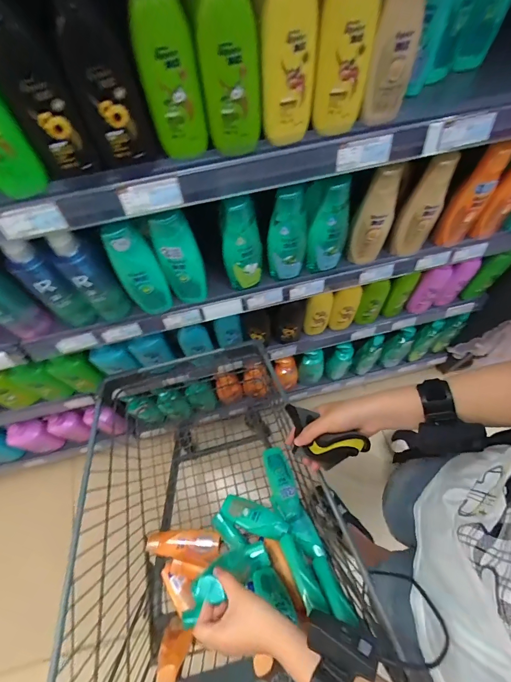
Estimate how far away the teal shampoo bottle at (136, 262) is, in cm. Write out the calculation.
Opposite edges: (114, 223), (160, 313)
Real size ≈ 17.9 cm
Size in the image = sqrt((160 - 114)^2 + (313 - 223)^2) = 101 px
Focal length ≈ 330 px
Distance from the camera = focal length * real size / size in the image = 330 * 17.9 / 101 = 58.5 cm
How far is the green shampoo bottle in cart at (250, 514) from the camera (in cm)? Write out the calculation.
Opposite edges: (222, 504), (287, 533)
Real size ≈ 16.7 cm
Size in the image = sqrt((287 - 222)^2 + (533 - 504)^2) = 71 px
Distance from the camera = focal length * real size / size in the image = 330 * 16.7 / 71 = 77.6 cm
